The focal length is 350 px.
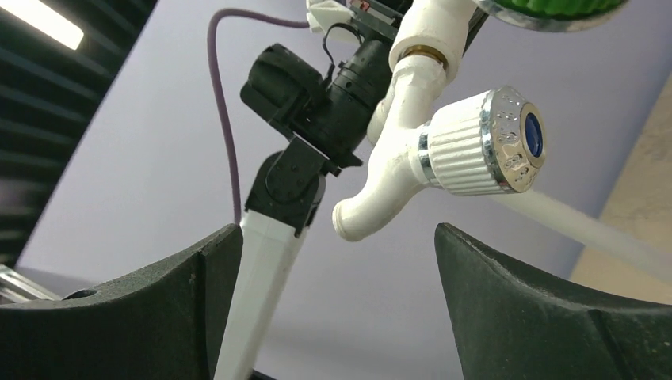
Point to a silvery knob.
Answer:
(486,142)

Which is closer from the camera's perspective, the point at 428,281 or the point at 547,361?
the point at 547,361

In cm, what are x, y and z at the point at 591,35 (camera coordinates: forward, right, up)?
(60.8, 44.6, 28.8)

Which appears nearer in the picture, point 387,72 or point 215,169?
point 387,72

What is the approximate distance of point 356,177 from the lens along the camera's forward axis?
2.052 ft

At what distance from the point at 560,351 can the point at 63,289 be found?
85.5cm

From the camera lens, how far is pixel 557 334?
65 millimetres

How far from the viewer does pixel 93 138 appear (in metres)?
0.671

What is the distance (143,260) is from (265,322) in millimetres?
456

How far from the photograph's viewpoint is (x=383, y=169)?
0.155 meters

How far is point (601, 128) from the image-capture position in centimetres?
60.3

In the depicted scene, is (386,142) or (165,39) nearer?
(386,142)

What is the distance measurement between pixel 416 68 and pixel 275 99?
0.176 metres

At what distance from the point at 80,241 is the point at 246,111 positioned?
1.363ft

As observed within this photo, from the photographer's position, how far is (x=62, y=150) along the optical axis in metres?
2.278

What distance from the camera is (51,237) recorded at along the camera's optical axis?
2.200 feet

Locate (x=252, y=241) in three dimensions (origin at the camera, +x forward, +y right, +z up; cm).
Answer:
(31.0, -8.1, -4.1)

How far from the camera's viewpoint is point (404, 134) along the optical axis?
153 mm
